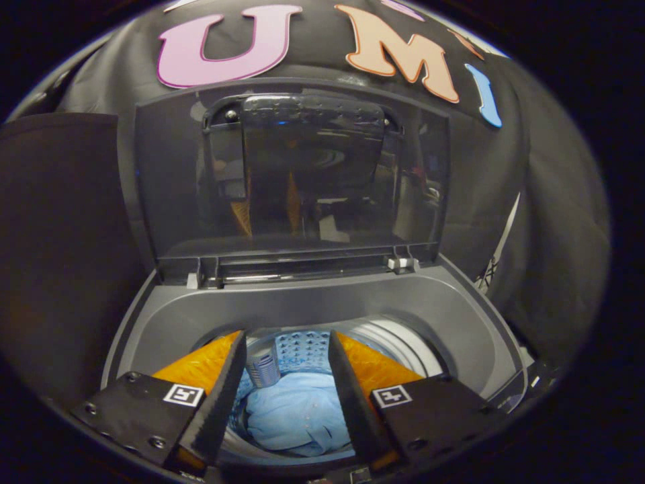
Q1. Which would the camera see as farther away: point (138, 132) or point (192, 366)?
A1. point (138, 132)

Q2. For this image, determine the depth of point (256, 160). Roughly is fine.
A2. about 18 cm

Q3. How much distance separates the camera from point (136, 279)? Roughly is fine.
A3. about 18 cm

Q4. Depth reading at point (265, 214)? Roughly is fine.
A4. about 21 cm

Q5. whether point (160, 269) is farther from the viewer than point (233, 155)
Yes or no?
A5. yes

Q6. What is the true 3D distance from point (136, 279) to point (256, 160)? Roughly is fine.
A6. about 20 cm

